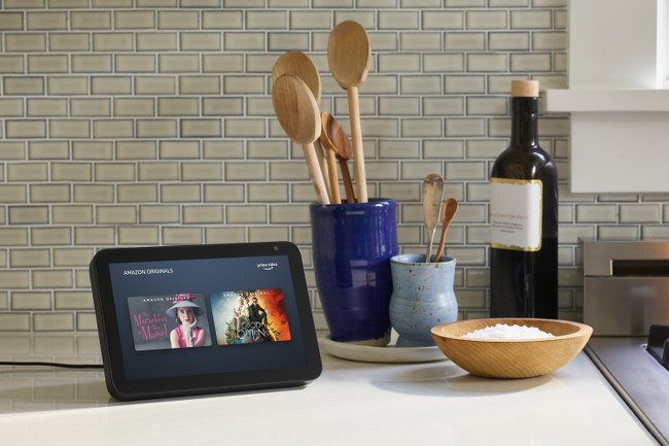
Camera distance of the blue glazed pottery at (355, 268)?
=> 1.49 m.
Camera distance of the smart display device at (204, 318)?
=> 1.39 m.
Camera distance of the wooden spoon at (350, 80)?
=> 1.54 m.
Camera distance of the wine bottle at (523, 218)?
=> 1.53 m.
Camera distance of the wooden bowl at (511, 349)?
=> 1.35 m.
Camera distance of the spot at (220, 274)?
=> 1.41 m.
If you measured straight from the blue glazed pottery at (355, 268) to the wooden bowl at (511, 349) with a ruler, what would you get?
=> 0.21 m.
